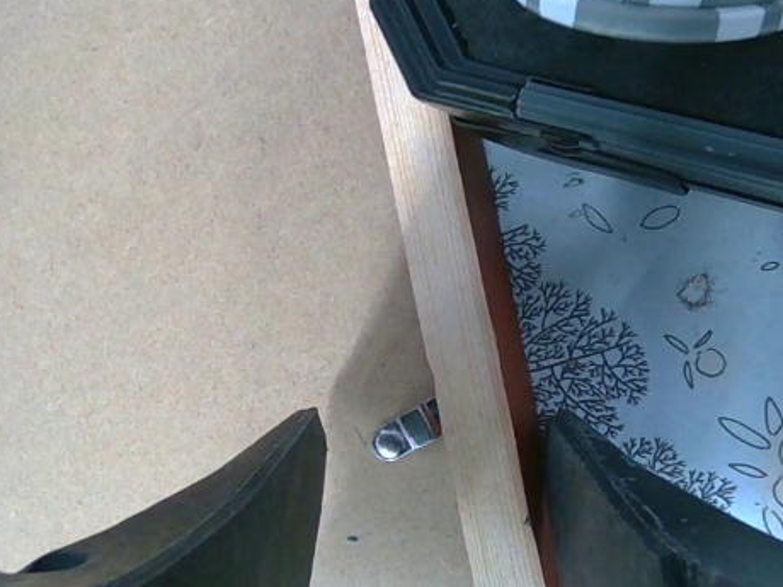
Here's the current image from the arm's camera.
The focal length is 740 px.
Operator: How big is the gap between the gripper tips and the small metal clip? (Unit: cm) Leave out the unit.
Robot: 0.5
